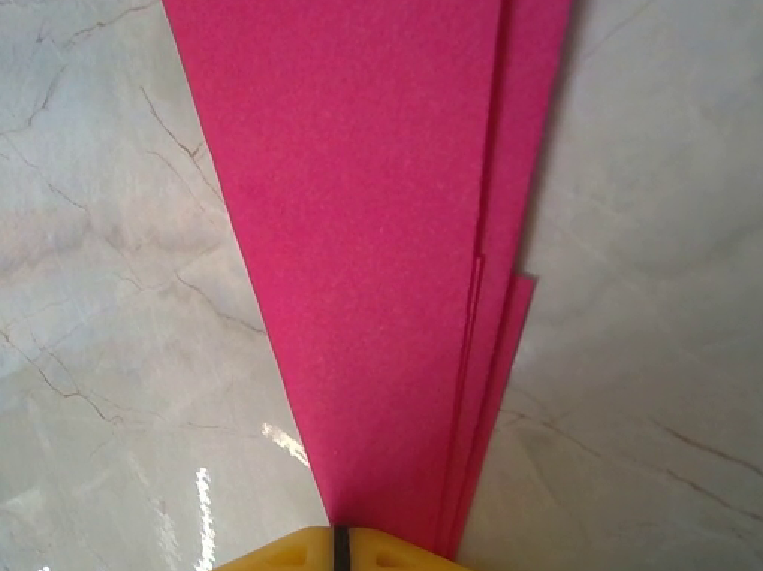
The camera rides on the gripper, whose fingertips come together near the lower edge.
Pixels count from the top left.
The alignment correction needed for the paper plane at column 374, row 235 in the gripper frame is 0.3cm to the right and 5.3cm up.
